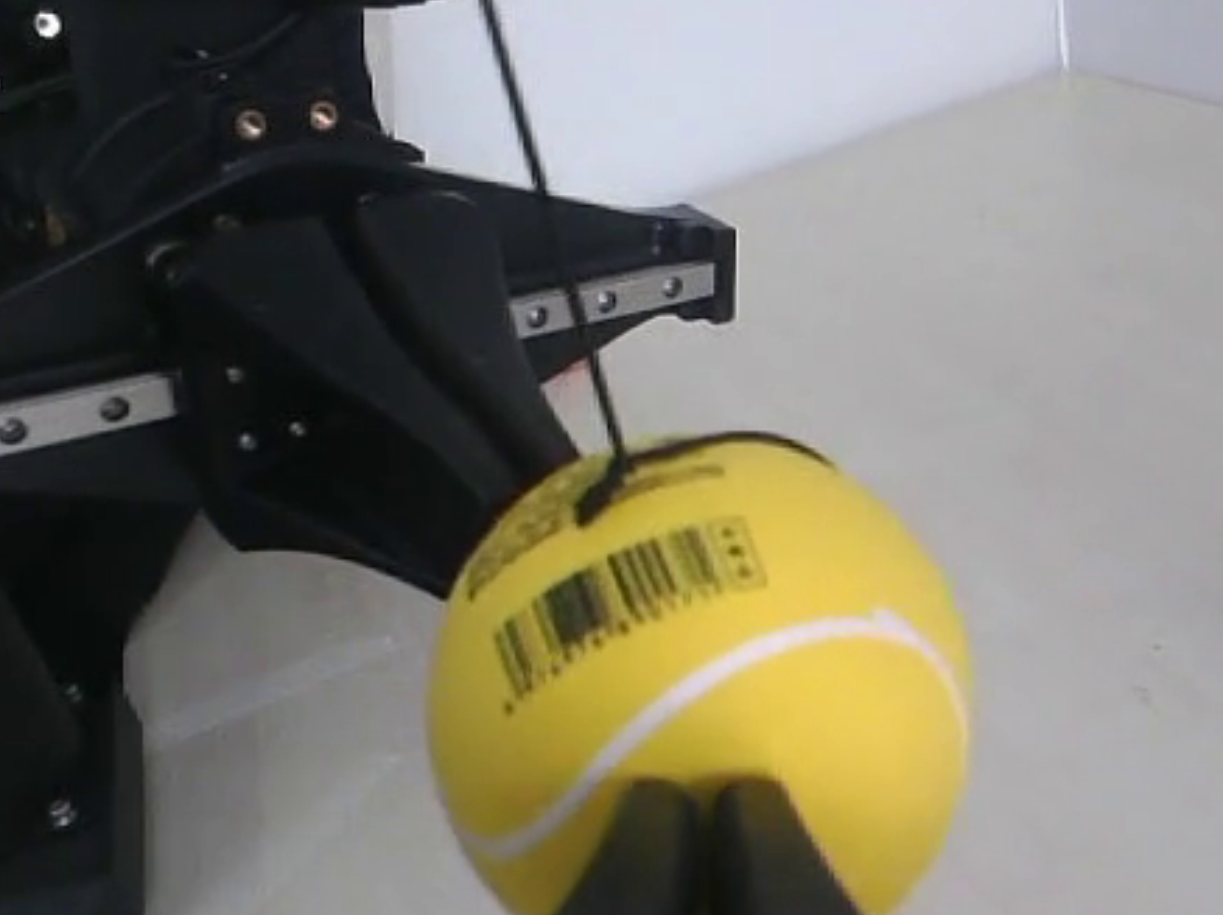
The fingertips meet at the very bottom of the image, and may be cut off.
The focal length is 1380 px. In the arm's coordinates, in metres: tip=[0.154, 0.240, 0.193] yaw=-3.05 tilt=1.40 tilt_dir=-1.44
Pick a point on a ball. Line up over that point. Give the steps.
Ball: at (701, 672)
Where the gripper would land: (712, 876)
Offset right in the image ≈ 0.002 m
Offset up in the image ≈ 0.005 m
Image right, in the arm's axes = (cos(yaw), sin(yaw)) = (cos(-3.05), sin(-3.05)) = (-0.996, -0.091)
Image up, in the arm's axes = (-sin(yaw), cos(yaw)) = (0.091, -0.996)
Move = offset right · image right + offset up · image up = 0.002 · (-0.996, -0.091) + 0.005 · (0.091, -0.996) = (-0.002, -0.005) m
Goal = tip + move = (0.154, 0.240) + (-0.002, -0.005) = (0.152, 0.235) m
Distance to move = √((-0.002)² + (-0.005)²) = 0.005 m
Lined up before moving (within 0.02 m)? 0.005 < 0.02, so yes
